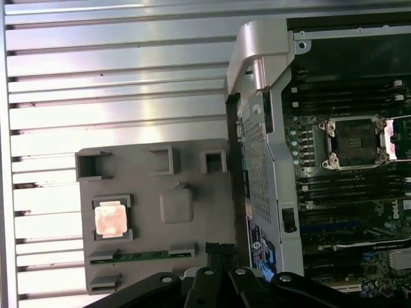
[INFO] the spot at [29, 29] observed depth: 37.8 centimetres.
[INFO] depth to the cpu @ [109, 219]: 34.8 centimetres.
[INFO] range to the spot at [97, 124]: 37.4 centimetres.
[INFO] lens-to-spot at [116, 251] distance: 35.4 centimetres.
